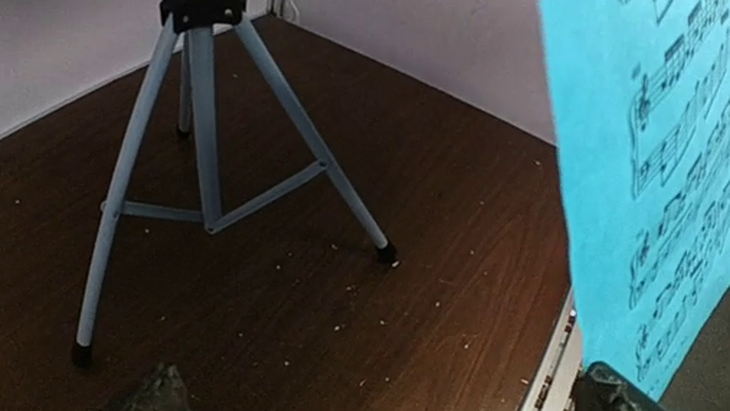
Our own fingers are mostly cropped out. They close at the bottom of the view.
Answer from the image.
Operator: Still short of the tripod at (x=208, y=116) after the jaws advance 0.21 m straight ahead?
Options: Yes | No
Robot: Yes
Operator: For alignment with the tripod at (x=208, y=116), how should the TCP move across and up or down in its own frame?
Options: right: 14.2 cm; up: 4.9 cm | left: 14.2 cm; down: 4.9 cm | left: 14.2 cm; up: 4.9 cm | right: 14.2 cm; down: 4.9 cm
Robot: left: 14.2 cm; down: 4.9 cm
